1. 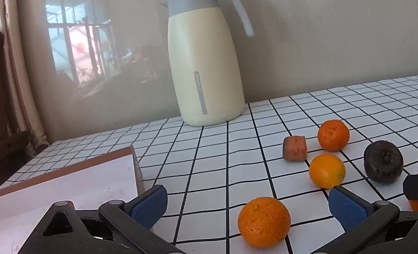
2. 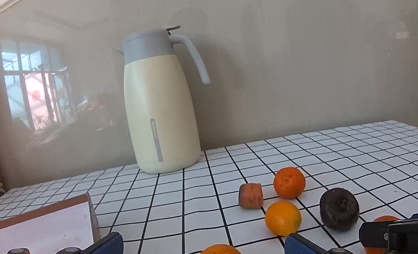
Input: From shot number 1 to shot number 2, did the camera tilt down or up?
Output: Up.
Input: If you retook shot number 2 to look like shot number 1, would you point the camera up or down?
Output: Down.
